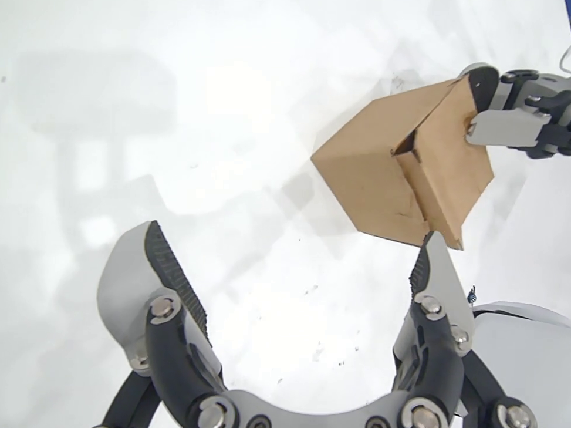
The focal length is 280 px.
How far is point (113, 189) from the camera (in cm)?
14.7
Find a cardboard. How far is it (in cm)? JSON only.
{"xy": [401, 167], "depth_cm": 16.0}
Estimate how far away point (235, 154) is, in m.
0.178
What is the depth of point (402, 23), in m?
0.233
